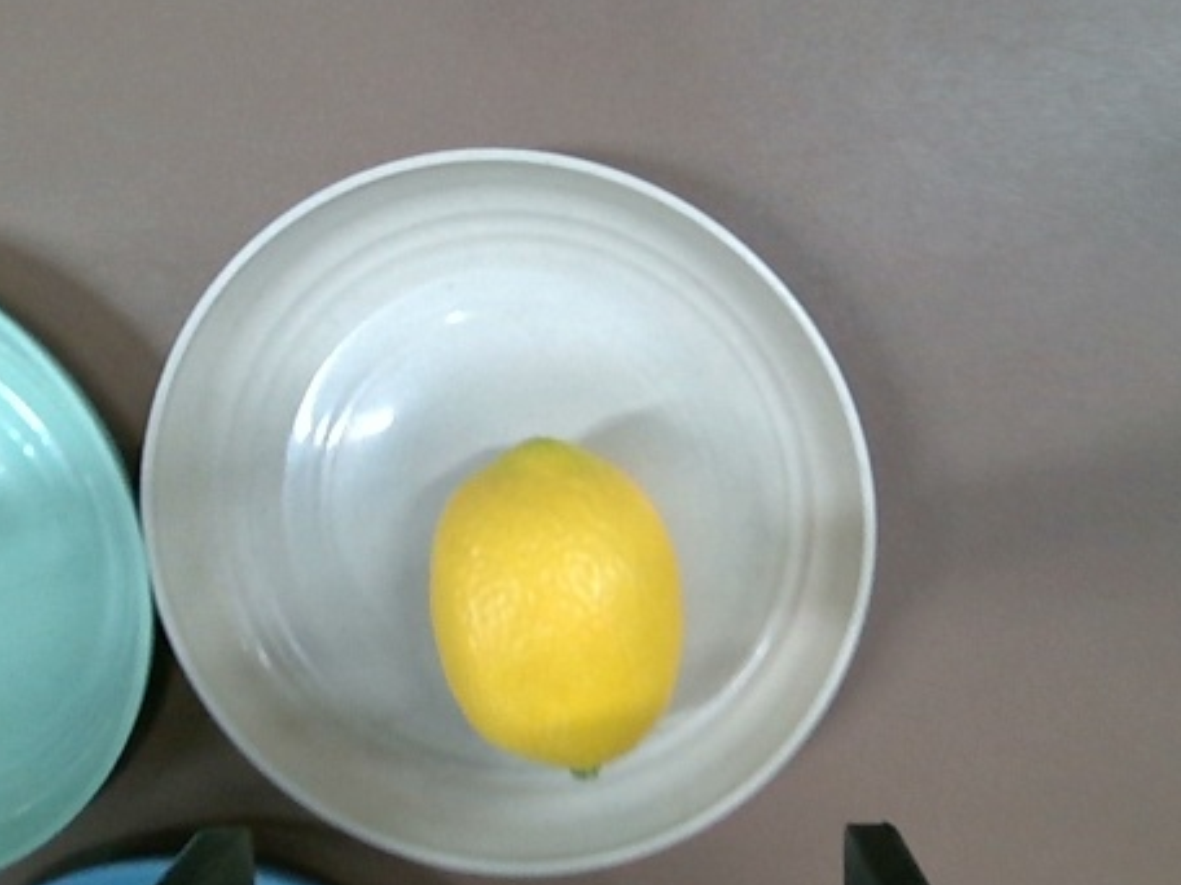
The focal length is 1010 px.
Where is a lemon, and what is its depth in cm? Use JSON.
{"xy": [555, 573], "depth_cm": 22.9}
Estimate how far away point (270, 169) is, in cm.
28.3
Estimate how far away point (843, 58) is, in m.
0.261
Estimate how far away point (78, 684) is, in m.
0.304
